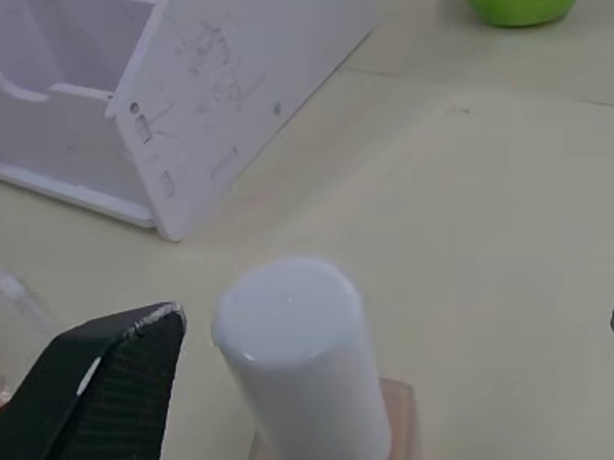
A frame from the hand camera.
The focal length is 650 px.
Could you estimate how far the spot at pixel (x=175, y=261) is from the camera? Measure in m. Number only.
0.273

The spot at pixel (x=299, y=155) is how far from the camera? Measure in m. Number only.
0.309

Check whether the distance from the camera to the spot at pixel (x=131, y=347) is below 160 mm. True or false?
true

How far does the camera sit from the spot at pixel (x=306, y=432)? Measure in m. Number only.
0.110

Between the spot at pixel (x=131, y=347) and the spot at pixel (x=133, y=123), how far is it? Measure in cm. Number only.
17.6

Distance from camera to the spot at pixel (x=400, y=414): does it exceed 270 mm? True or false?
false

